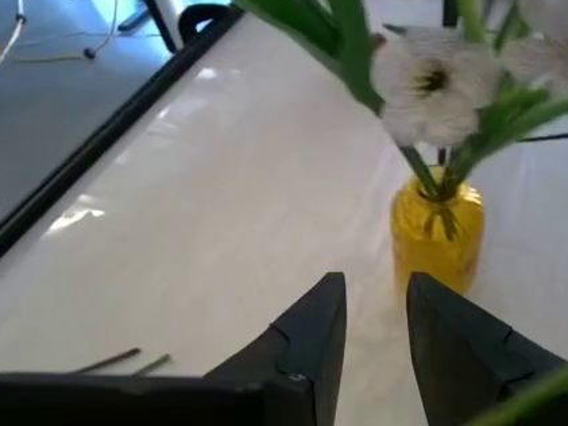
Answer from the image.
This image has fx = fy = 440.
Prompt: When you look at this photo, can you tell me which of the two, the point at (463,174) or the point at (263,158), is positioned farther away from the camera that took it? Reply in plain English.
Response: Between the point at (463,174) and the point at (263,158), the object deeper in the scene is the point at (263,158).

Prompt: How far off is the point at (22,120) from whoever took this picture? Reply in plain English.
Response: Along the camera's viewing axis, the point at (22,120) is 243.2 centimetres out.

Prompt: Can you tell me whether the point at (400,59) or the point at (131,72) is closer to the camera? Reply in plain English.
Response: Between the point at (400,59) and the point at (131,72), the one more in the foreground is the point at (400,59).

Prompt: Is the point at (490,135) or the point at (155,223) the nearer one? Reply in plain English.
Response: The point at (490,135) and the point at (155,223) differ in depth, and the closer of them is the point at (490,135).

Prompt: Find the real distance, not the image one, between the point at (263,158) and the point at (463,174). Reply in plain English.
Response: The vector from the point at (263,158) to the point at (463,174) has a length of 27.0 centimetres.

